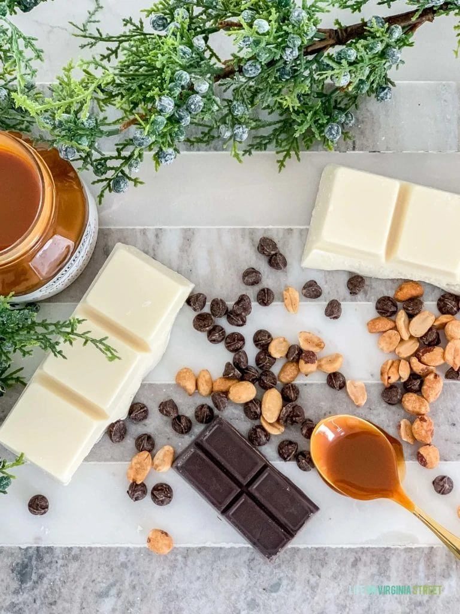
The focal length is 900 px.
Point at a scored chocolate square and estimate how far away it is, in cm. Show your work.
Pixel: (245, 487)
Edges: (195, 439), (294, 535)
Apparent size = sqrt((294 - 195)^2 + (535 - 439)^2) = 138 px
Physical size: about 6.6 cm
Depth = focal length * physical size / apparent size = 900 * 6.6 / 138 = 43.0 cm
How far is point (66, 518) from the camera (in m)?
0.44
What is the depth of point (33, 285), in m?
0.40
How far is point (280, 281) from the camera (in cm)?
44.9
